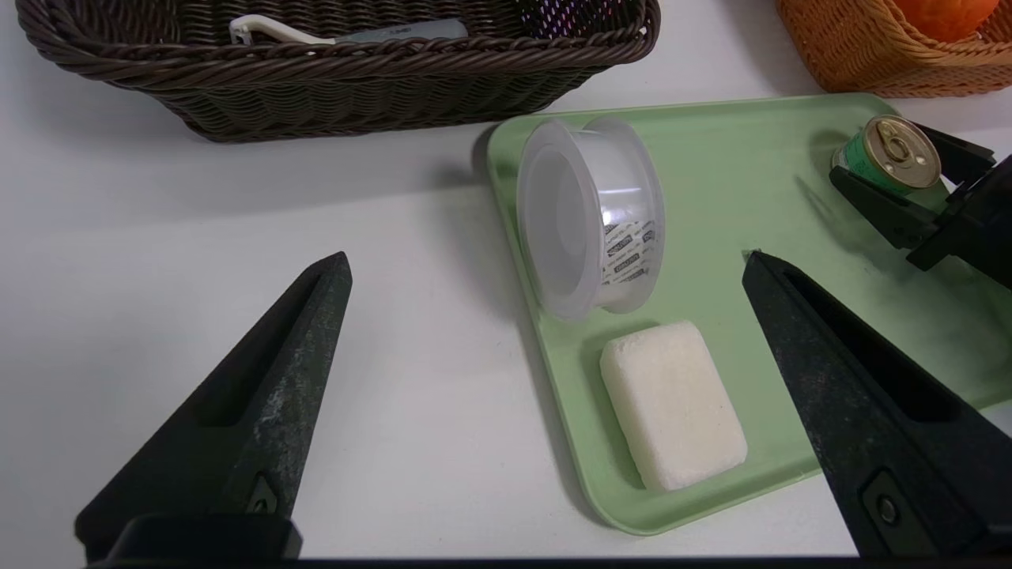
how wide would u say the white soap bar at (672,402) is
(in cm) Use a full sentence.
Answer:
The estimated width of the white soap bar at (672,402) is 6.3 centimetres.
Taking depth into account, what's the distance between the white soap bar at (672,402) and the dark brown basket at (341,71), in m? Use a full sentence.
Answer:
The actual distance between the white soap bar at (672,402) and the dark brown basket at (341,71) is close to 0.235 metres.
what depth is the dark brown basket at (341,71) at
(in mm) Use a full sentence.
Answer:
From where the picture was taken, the dark brown basket at (341,71) is about 230 millimetres away.
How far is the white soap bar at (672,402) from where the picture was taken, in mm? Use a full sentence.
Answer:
The camera is separated from the white soap bar at (672,402) by 276 millimetres.
